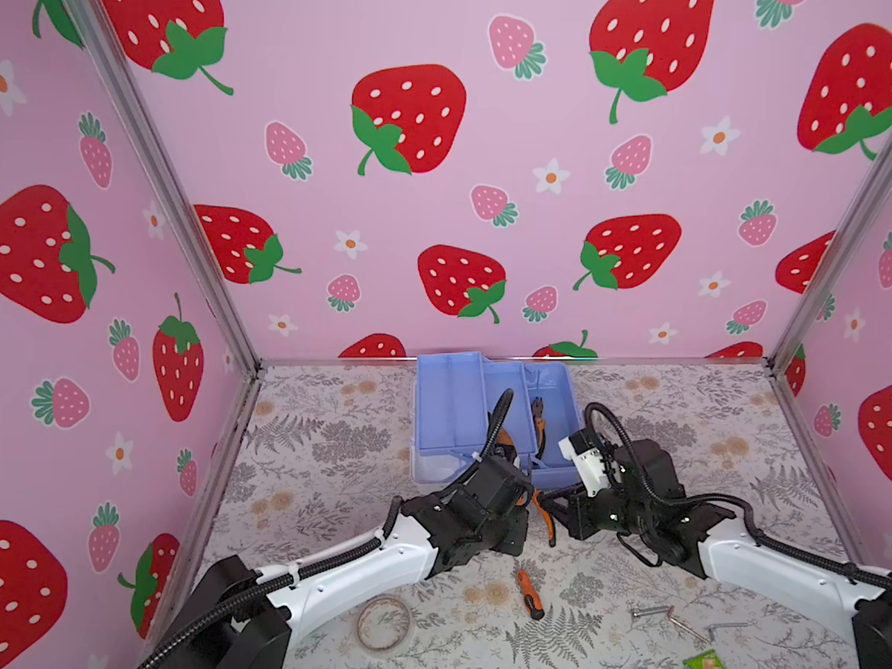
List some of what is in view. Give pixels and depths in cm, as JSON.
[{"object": "metal bolt screw", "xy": [653, 610], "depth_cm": 89.0}, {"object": "clear tape roll", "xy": [383, 623], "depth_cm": 87.8}]
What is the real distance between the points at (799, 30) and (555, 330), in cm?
62.8
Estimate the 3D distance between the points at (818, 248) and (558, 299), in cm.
49.8
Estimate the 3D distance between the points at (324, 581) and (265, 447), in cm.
67.9
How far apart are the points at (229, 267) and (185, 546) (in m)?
0.538
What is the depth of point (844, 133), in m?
0.903
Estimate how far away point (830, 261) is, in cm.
106.3
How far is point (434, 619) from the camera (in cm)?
88.4
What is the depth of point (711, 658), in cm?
83.1
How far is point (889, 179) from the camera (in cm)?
91.9
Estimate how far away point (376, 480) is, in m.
1.048
